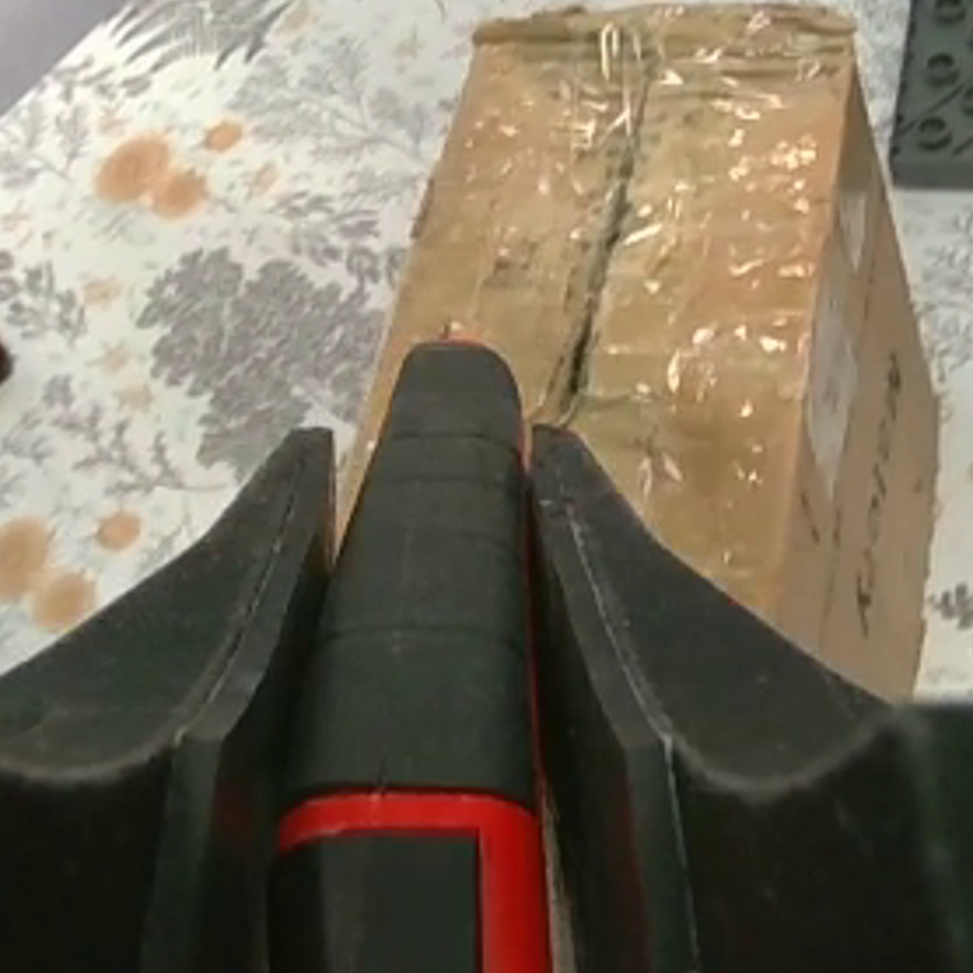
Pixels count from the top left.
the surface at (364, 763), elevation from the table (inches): 15.8
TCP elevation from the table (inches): 14.2
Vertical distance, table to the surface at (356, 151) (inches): 0.0
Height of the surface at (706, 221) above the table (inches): 8.5
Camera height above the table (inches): 19.1
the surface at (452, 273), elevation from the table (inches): 8.5
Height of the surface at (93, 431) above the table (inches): 0.0
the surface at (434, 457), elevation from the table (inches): 14.8
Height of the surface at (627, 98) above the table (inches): 8.5
